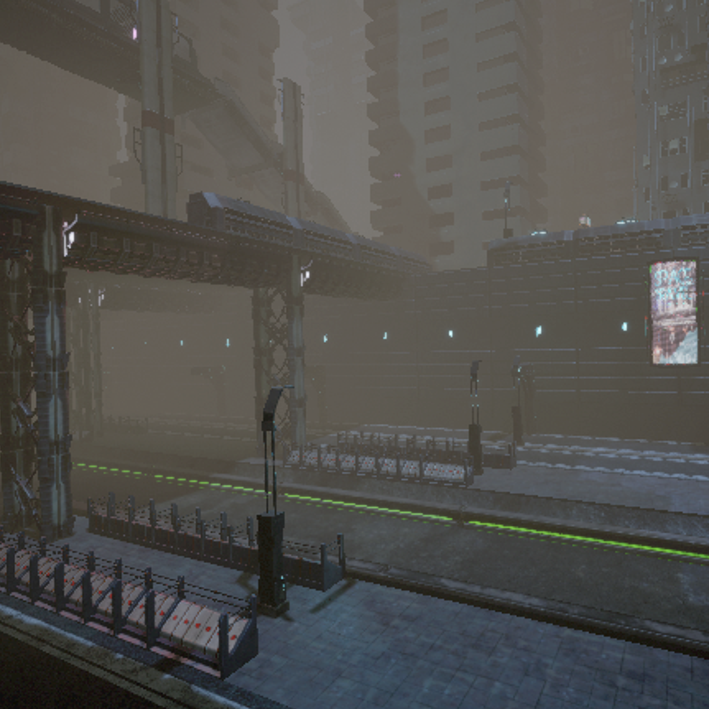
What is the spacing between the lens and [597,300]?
33.7 metres

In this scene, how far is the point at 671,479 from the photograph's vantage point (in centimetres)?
2344

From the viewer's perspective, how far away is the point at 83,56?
3575cm

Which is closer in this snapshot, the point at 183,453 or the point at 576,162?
the point at 183,453

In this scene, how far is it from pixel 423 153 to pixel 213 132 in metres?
21.7

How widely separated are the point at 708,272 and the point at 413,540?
24.5 m

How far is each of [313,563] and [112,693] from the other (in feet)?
17.8

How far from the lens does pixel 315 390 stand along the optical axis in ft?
153

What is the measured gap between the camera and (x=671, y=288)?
31267mm

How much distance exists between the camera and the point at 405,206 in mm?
56891

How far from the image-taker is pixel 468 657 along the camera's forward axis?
11151mm

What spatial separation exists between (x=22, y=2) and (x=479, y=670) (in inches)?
1550

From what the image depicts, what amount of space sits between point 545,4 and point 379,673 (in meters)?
92.0

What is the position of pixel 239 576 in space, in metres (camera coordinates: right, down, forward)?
(-3.31, 6.50, 15.84)

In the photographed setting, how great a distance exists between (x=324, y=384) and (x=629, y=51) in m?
66.6

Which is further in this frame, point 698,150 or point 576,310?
point 698,150

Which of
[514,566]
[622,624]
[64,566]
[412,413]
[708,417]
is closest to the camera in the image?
[622,624]

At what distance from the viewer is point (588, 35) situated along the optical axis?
247 feet

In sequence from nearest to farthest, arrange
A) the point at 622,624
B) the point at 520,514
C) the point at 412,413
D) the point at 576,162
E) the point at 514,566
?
the point at 622,624, the point at 514,566, the point at 520,514, the point at 412,413, the point at 576,162

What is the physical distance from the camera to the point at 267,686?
10679mm

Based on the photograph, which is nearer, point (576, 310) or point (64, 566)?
point (64, 566)

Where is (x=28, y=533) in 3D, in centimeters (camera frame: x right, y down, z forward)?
(-1205, 667, 2068)

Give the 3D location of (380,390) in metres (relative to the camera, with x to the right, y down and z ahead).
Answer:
(2.31, 2.92, 42.97)
